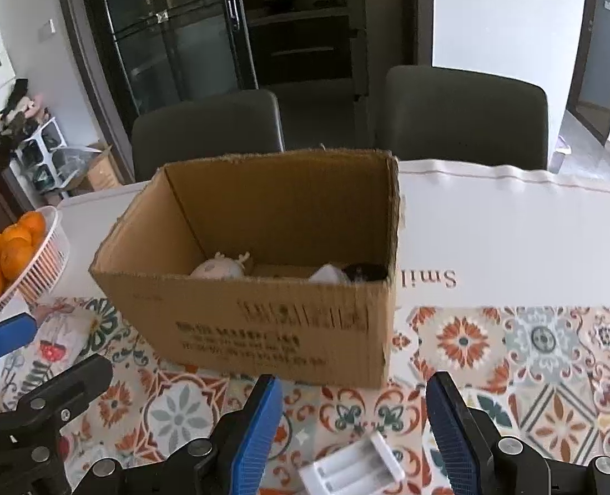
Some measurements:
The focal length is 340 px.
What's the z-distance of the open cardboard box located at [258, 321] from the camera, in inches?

8.8 inches

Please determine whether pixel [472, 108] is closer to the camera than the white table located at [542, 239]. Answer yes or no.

no

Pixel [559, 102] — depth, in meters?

1.053 meters

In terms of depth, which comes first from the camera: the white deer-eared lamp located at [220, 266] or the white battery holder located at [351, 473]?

the white battery holder

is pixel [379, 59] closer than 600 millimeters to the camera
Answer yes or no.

no

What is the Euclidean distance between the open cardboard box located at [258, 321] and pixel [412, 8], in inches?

57.1 inches

